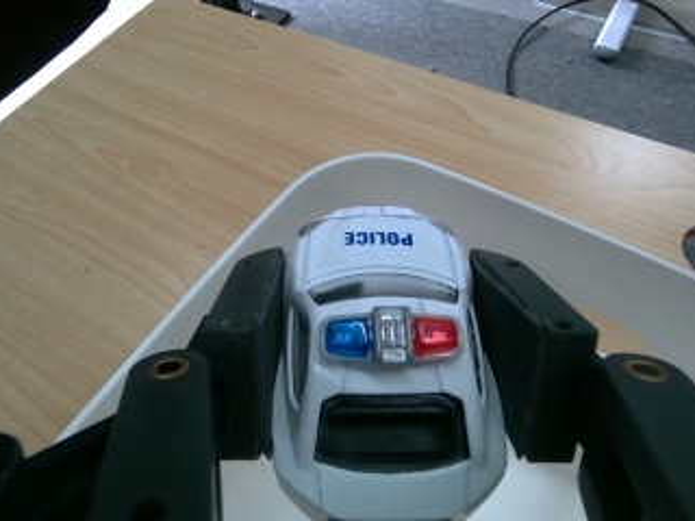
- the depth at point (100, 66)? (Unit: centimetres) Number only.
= 43.2
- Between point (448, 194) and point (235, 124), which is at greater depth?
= point (235, 124)
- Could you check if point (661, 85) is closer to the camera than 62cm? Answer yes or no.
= no
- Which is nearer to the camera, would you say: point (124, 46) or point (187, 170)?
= point (187, 170)
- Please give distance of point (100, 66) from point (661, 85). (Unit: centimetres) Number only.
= 145.2
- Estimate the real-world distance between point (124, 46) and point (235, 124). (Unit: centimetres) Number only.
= 16.6
